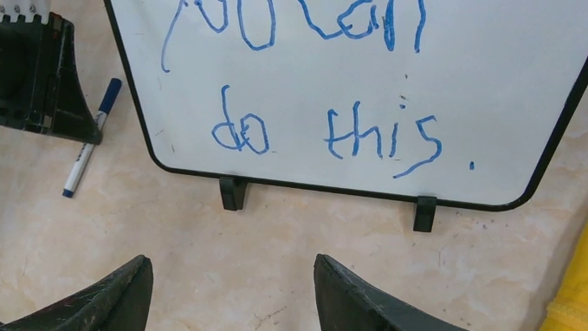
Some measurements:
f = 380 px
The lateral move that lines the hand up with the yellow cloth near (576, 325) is 21 centimeters right.
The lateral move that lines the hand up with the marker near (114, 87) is 14 centimeters left.
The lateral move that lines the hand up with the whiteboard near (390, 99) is 10 centimeters right.
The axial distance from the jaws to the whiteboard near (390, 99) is 13 centimeters.
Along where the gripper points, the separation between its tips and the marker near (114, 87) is 29 centimeters.
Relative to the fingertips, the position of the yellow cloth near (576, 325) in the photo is lower.
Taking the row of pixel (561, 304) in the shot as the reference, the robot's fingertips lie above it.
